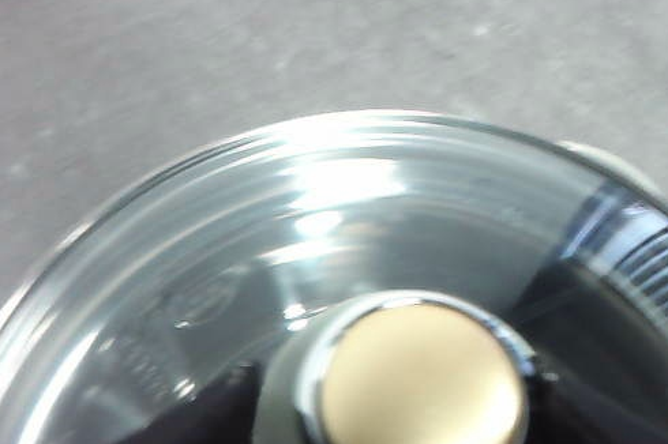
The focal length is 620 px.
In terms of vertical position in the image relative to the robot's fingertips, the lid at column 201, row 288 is further up.
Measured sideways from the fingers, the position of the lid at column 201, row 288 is 0.064 meters to the left.
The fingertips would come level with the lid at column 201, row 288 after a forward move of 0.076 meters.
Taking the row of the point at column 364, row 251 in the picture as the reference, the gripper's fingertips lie below it.
